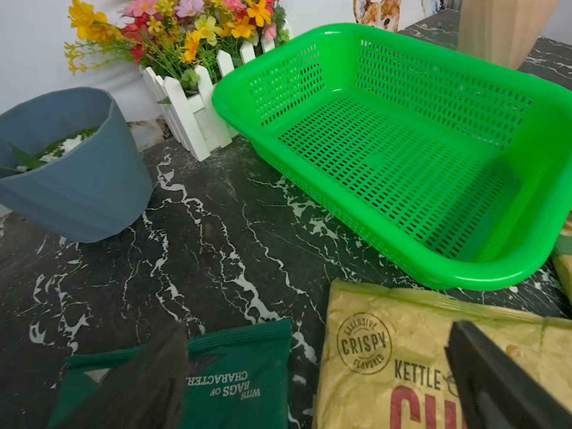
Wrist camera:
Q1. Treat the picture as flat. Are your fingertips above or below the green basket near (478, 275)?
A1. below

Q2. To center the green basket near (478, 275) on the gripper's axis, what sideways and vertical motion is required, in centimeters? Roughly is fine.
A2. right: 10 cm, then down: 6 cm

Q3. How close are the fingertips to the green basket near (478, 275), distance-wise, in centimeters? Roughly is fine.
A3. about 14 cm

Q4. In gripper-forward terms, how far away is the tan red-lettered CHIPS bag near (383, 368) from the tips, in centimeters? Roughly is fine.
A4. about 8 cm

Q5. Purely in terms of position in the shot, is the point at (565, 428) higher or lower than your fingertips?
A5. lower

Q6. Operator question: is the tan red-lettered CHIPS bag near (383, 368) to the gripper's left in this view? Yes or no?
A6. no

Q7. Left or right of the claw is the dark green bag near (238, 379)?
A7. left

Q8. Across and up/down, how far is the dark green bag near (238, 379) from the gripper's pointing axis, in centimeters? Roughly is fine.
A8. left: 7 cm, then down: 15 cm

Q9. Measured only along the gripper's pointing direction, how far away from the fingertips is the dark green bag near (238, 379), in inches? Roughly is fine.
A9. about 3 in

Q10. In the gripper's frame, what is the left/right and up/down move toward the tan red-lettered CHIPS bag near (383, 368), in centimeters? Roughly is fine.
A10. right: 5 cm, then down: 15 cm

